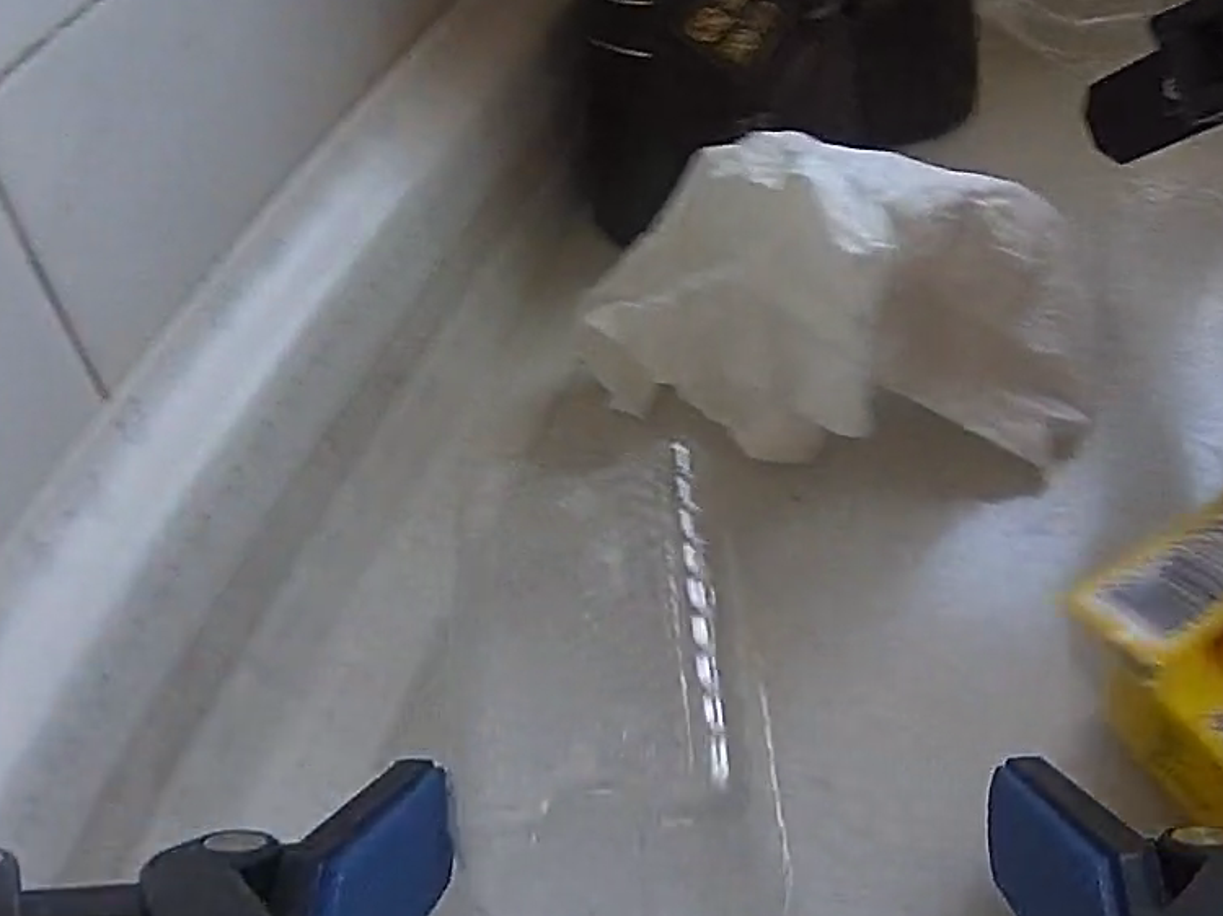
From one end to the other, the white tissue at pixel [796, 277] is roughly 93 mm.
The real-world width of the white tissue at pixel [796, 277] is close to 47 mm.
